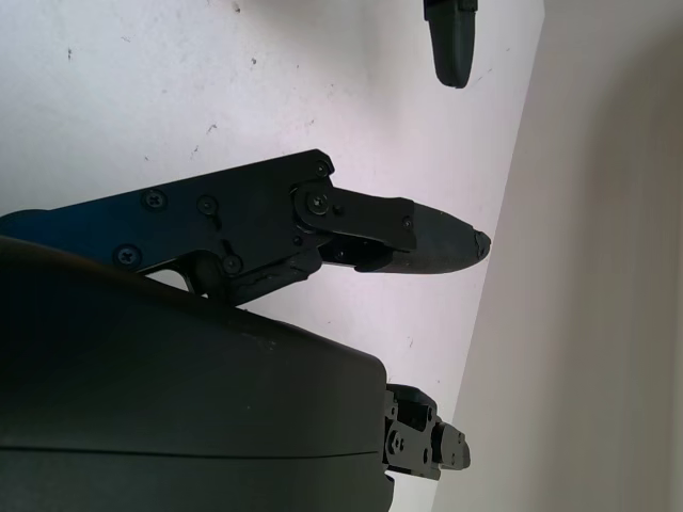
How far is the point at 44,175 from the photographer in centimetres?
15.2

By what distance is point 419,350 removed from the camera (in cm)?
48.2

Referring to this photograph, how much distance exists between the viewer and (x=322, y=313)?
1.023ft

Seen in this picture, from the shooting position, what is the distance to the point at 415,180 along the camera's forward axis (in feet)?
1.389

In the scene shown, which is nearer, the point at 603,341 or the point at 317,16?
the point at 317,16

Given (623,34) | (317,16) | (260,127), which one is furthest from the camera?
(623,34)

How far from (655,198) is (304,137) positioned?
1.960ft

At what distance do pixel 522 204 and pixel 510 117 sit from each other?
14.7cm

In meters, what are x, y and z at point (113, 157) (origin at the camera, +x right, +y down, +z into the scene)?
(-0.098, -0.041, 0.172)

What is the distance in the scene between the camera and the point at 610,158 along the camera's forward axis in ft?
2.181

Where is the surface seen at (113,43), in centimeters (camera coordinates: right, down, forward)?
(-9.6, -8.7, 16.8)

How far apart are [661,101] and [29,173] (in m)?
0.831

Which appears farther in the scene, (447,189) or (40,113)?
(447,189)

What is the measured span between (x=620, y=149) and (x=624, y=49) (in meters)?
0.198

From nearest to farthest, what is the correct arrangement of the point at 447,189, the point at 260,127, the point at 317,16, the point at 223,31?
the point at 223,31 < the point at 260,127 < the point at 317,16 < the point at 447,189

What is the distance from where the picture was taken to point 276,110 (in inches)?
9.85

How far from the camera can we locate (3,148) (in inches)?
5.56

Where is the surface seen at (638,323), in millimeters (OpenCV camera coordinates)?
(399, 92, 576)

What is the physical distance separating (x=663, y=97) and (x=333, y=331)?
0.691m

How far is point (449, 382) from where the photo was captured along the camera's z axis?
0.589 meters

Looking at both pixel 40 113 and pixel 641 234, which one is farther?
pixel 641 234

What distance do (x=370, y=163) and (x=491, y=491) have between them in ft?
1.644

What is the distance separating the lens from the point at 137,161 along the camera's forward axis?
0.593 feet
